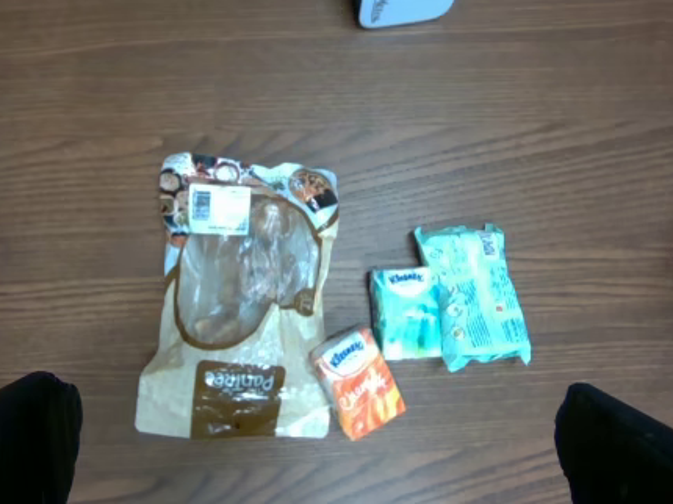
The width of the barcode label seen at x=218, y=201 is 4.7 cm.
